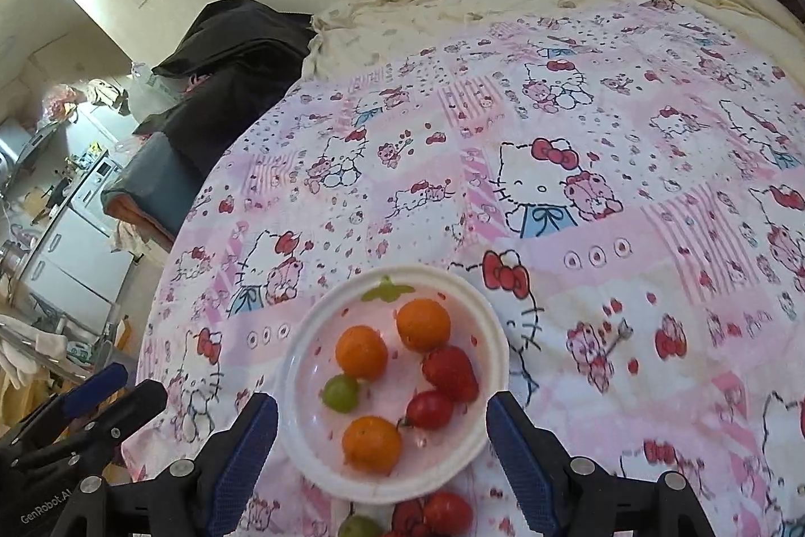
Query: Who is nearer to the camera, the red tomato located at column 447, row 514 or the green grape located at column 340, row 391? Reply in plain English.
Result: The red tomato is nearer the lens.
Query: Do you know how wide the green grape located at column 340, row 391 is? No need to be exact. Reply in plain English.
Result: Around 30 mm, I'd say.
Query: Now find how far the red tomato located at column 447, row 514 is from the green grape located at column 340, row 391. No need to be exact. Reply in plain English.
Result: They're about 129 mm apart.
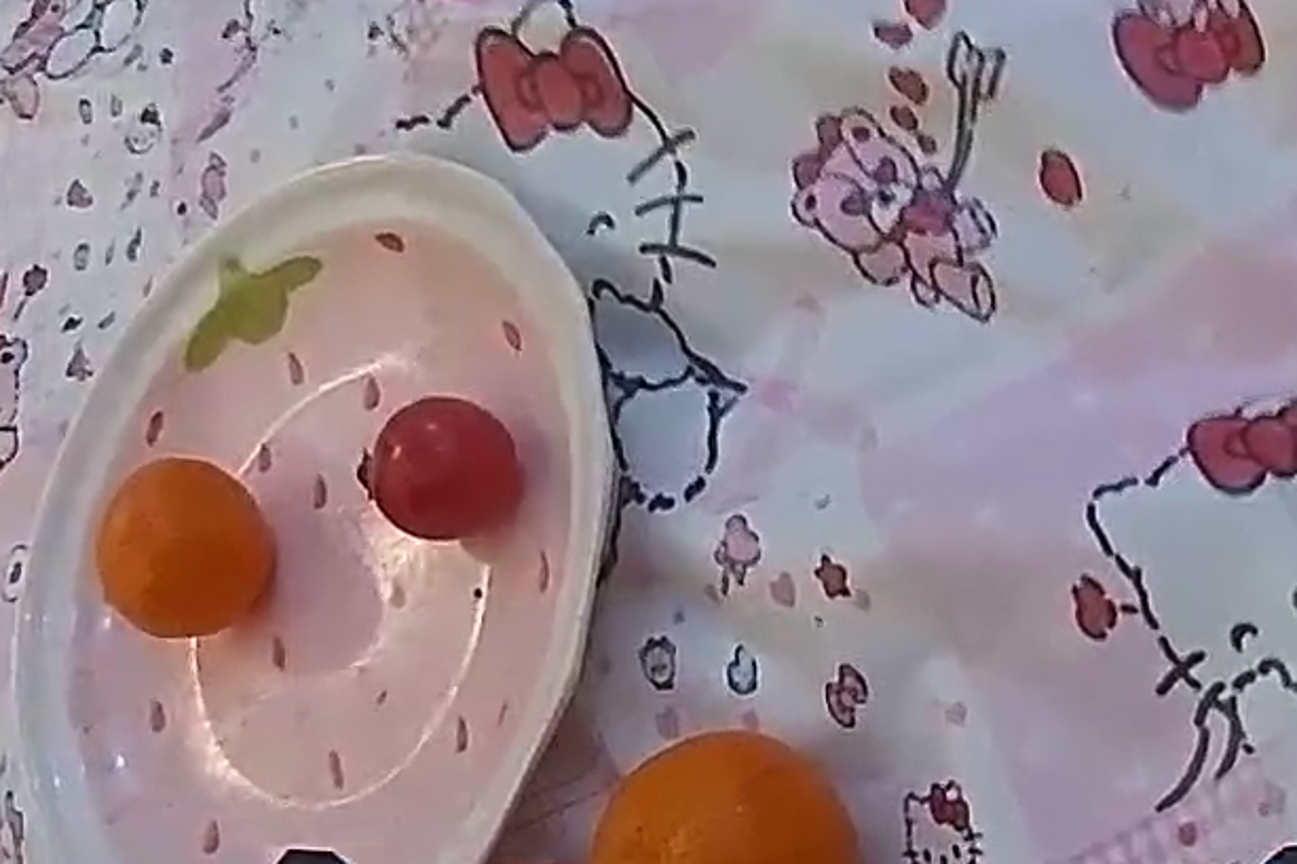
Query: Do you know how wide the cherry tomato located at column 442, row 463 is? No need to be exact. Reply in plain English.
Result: Around 33 mm, I'd say.
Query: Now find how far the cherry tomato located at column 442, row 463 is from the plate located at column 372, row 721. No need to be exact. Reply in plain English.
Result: They're about 64 mm apart.
